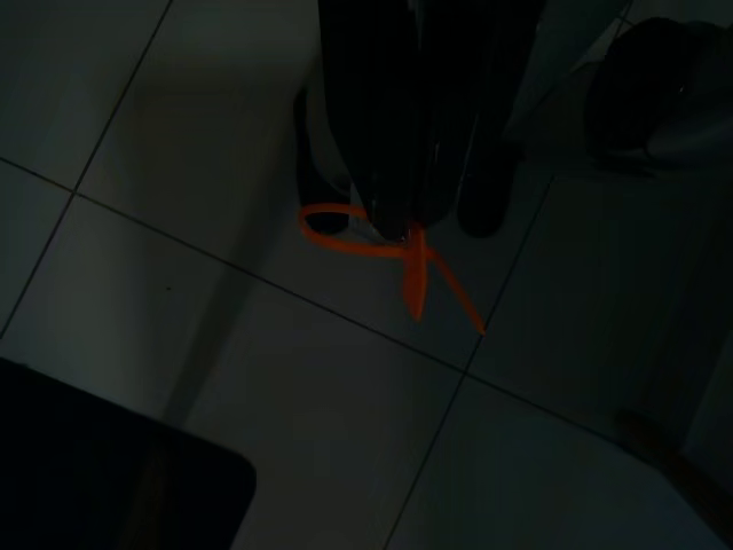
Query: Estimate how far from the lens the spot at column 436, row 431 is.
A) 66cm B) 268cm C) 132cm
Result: A
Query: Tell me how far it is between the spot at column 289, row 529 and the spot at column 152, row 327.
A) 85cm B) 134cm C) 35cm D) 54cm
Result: C
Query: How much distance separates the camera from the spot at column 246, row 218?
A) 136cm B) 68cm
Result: B
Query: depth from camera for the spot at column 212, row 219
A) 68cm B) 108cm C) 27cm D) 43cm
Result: A
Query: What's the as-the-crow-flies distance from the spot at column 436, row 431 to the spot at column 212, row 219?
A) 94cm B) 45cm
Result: B
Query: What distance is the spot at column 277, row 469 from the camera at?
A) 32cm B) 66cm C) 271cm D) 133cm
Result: B
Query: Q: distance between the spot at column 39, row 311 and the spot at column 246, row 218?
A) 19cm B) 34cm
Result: B
